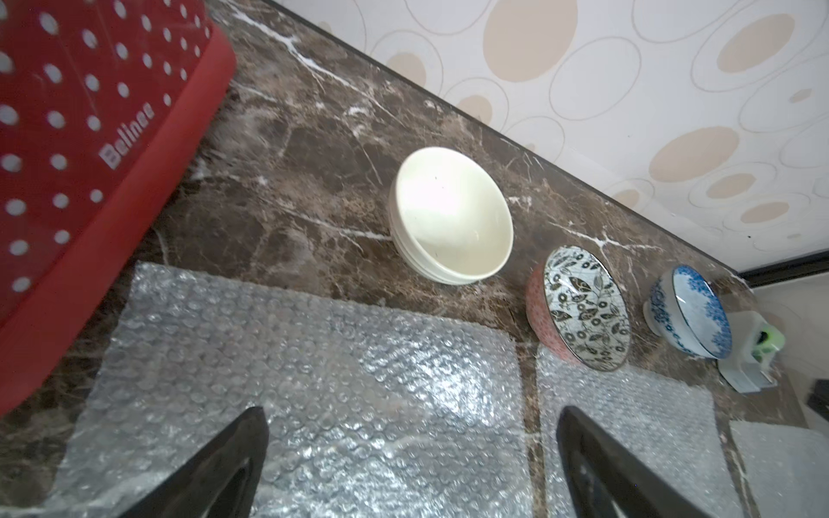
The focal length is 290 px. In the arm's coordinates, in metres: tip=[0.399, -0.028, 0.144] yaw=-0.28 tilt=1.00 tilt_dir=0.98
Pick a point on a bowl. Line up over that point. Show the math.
Bowl: at (450, 220)
Going straight down, the gripper lands at: (328, 416)
Gap right in the picture ≈ 0.098 m
Gap up in the picture ≈ 0.167 m
Picture right, in the arm's axes = (cos(yaw), sin(yaw)) = (cos(-0.28), sin(-0.28)) = (0.961, -0.276)
Picture up, in the arm's axes = (-sin(yaw), cos(yaw)) = (0.276, 0.961)
Move = gap right * picture right + gap up * picture up = 0.098 * (0.961, -0.276) + 0.167 * (0.276, 0.961) = (0.140, 0.133) m
Target = tip + move = (0.399, -0.028) + (0.140, 0.133) = (0.539, 0.105) m
Distance to move = sqrt(0.140^2 + 0.133^2) = 0.193 m
Lined up before the move (within 0.02 m)? 0.193 >= 0.02, so no
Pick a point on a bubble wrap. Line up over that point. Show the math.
Bubble wrap: at (654, 412)
Going straight down, the gripper lands at: (328, 416)
Gap right in the picture ≈ 0.388 m
Gap up in the picture ≈ 0.001 m
Picture right, in the arm's axes = (cos(yaw), sin(yaw)) = (cos(-0.28), sin(-0.28)) = (0.961, -0.276)
Picture up, in the arm's axes = (-sin(yaw), cos(yaw)) = (0.276, 0.961)
Move = gap right * picture right + gap up * picture up = 0.388 * (0.961, -0.276) + 0.001 * (0.276, 0.961) = (0.373, -0.106) m
Target = tip + move = (0.399, -0.028) + (0.373, -0.106) = (0.772, -0.134) m
Distance to move = sqrt(0.373^2 + (-0.106)^2) = 0.388 m
Lined up before the move (within 0.02 m)? 0.388 >= 0.02, so no
